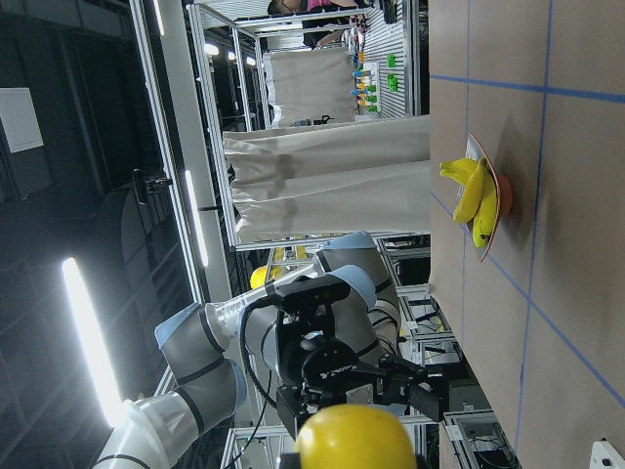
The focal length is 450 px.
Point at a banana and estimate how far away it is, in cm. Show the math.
Pixel: (484, 217)
Edge pixels: (478, 247), (492, 177)
Span in pixels = sqrt((492 - 478)^2 + (247 - 177)^2) = 71 px
Physical span: about 15.8 cm
Depth = focal length * physical span / span in pixels = 450 * 15.8 / 71 = 100.1 cm
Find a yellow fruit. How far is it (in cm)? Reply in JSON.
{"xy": [346, 435], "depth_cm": 13.9}
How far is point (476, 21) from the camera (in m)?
1.027
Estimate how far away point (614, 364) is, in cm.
63.1
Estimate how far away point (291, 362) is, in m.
0.481
